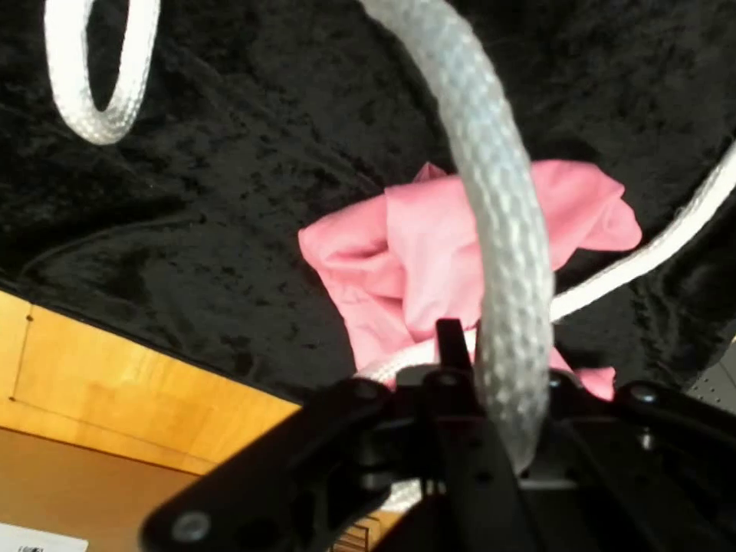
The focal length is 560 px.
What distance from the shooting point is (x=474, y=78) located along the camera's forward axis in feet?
0.397

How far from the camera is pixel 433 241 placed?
30.0 centimetres

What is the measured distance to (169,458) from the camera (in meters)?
0.507

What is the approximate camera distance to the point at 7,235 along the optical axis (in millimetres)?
370

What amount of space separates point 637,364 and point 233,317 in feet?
0.958

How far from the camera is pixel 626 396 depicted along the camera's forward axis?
0.125 metres

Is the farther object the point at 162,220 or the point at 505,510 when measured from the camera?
the point at 162,220

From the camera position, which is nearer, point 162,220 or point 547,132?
point 547,132

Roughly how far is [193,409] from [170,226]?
0.178 m

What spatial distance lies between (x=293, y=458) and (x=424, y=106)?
0.811 feet

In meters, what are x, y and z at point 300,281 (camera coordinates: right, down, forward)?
(-0.046, 0.004, 0.380)

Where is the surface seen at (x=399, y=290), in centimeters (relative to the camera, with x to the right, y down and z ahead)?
(1.9, 0.9, 33.9)

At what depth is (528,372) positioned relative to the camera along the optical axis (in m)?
0.120

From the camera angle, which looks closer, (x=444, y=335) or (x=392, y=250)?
(x=444, y=335)

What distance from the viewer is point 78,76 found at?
0.719ft

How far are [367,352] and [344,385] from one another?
0.272 metres

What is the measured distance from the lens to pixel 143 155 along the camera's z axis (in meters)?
0.333

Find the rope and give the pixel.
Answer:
(511, 254)
